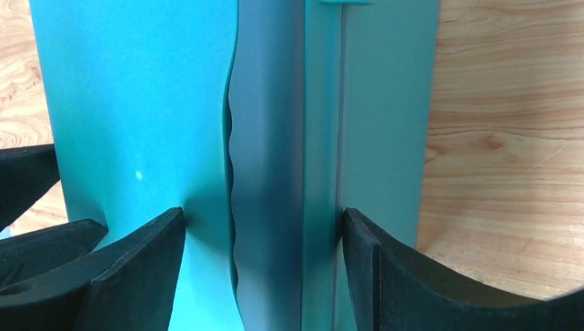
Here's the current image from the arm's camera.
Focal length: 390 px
Q: what is distance between the point at (31, 241) and the point at (348, 66)
(Unit: cm) A rough figure will do.
A: Looks like 15 cm.
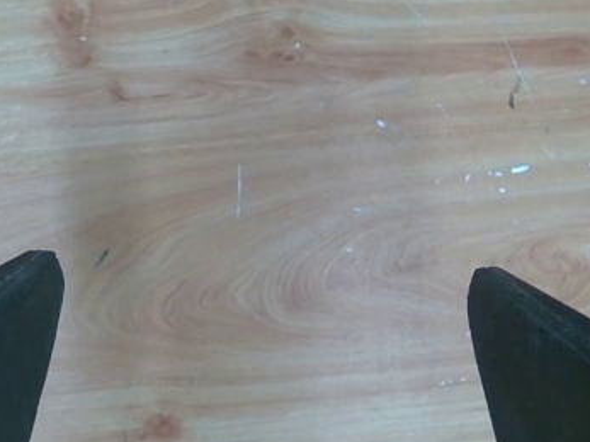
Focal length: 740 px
Q: what is distance between the point at (383, 34) and the point at (402, 21)
(Unit: cm) A rough figure will do.
A: Looks like 1 cm.
